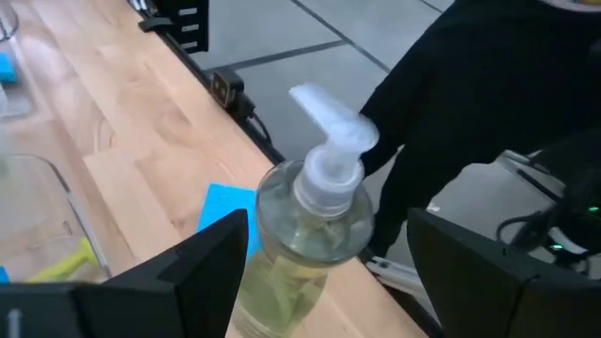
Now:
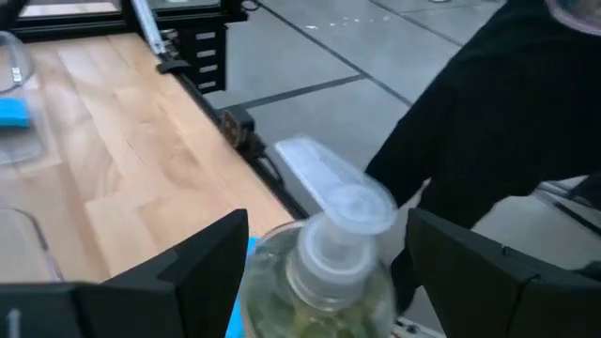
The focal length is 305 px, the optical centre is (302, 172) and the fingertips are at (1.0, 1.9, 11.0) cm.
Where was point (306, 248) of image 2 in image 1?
[312, 168]
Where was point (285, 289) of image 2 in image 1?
[294, 205]
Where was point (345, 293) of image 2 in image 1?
[338, 201]
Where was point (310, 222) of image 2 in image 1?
[312, 152]
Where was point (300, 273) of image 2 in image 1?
[306, 191]
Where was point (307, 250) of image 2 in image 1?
[312, 169]
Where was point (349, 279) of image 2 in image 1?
[343, 189]
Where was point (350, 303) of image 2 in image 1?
[339, 215]
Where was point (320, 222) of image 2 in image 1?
[322, 149]
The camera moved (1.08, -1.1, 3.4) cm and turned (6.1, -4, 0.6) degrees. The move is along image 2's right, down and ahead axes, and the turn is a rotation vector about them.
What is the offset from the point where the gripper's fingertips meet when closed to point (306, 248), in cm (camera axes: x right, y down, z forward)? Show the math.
Match in image 1: (312, 168)
Lens distortion: small
Corrected for the turn = (312, 168) rotated by (-6.1, 4, -0.6) degrees = (334, 200)
Shift in y = 200 - 248 = -48 px
Pixels from centre = 200 - 172 = 28 px
Depth = (focal length * move down - pixels from centre * move ahead) / shift = (305 * (-1.1) - 28 * 3.4) / (-48) = (-335.5 - 95.2) / (-48) = -430.7 / (-48) = 9.0 cm
Right of the camera = (x - centre x) * depth / focal length = (306 - 302) * 9.0 / 305 = 0.1 cm
Down from the camera = (y - centre y) * depth / focal length = (248 - 172) * 9.0 / 305 = 2.2 cm
From the fingertips = (right, down, depth) - fingertips = (0.1, 2.2, 9.0) - (1.0, 1.9, 11.0) = (-0.9, 0.3, -2.0) cm
Would the fingertips close on that exact spot? yes
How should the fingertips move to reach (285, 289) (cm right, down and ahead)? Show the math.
Match in image 1: (294, 205)
Lens distortion: small
Corrected for the turn = (294, 205) rotated by (-6.1, 4, -0.6) degrees = (316, 238)
Shift in y = 238 - 289 = -51 px
Pixels from centre = 238 - 172 = 66 px
Depth = (focal length * move down - pixels from centre * move ahead) / shift = (305 * (-1.1) - 66 * 3.4) / (-51) = (-335.5 - 224.4) / (-51) = -559.9 / (-51) = 11.0 cm
Right of the camera = (x - centre x) * depth / focal length = (285 - 302) * 11.0 / 305 = -0.6 cm
Down from the camera = (y - centre y) * depth / focal length = (289 - 172) * 11.0 / 305 = 4.2 cm
From the fingertips = (right, down, depth) - fingertips = (-0.6, 4.2, 11.0) - (1.0, 1.9, 11.0) = (-1.6, 2.3, 0.0) cm
Would the fingertips close on that exact spot? no
